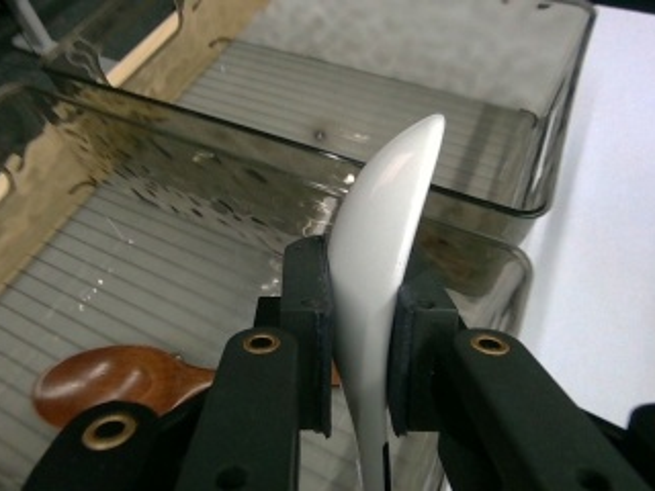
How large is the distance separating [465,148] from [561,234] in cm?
7.8

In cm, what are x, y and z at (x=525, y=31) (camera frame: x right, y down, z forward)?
(11.6, -12.6, 26.4)

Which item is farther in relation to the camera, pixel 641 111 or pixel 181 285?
pixel 641 111

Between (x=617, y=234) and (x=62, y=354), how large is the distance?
302 millimetres

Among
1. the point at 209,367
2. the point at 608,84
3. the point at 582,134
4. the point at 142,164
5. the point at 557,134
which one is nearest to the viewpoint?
the point at 557,134

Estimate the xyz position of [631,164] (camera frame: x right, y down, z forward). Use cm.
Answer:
(18.4, -4.9, 27.6)

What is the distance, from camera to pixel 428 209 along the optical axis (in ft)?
0.563

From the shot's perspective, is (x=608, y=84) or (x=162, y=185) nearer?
(x=162, y=185)

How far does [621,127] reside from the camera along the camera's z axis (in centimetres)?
29.2

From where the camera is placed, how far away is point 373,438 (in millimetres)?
86

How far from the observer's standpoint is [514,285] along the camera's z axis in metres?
0.158

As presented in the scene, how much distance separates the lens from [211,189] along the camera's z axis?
0.224 meters

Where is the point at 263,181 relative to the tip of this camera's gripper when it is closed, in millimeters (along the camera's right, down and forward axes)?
(-34, -36, 84)

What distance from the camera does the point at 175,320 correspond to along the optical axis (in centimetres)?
22.7

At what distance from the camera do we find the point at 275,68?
335 mm

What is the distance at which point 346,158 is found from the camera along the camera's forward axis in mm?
181

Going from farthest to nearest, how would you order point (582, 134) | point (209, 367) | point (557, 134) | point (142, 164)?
point (582, 134) > point (142, 164) > point (209, 367) > point (557, 134)

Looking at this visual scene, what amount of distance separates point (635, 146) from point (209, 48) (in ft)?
1.009

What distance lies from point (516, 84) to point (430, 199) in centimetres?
16.9

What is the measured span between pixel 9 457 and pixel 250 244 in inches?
5.93

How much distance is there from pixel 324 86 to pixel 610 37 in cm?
21.9

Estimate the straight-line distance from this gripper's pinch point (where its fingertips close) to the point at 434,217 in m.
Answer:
0.071

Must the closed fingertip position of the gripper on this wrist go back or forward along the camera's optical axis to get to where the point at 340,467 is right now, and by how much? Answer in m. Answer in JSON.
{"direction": "forward", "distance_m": 0.077}

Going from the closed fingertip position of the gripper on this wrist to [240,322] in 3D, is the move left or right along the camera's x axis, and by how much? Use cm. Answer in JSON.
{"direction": "left", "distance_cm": 5.0}

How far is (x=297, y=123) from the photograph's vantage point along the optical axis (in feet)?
0.995

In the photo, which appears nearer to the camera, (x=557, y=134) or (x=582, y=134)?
(x=557, y=134)

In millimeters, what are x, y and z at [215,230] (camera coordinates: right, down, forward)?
(-65, -9, 256)
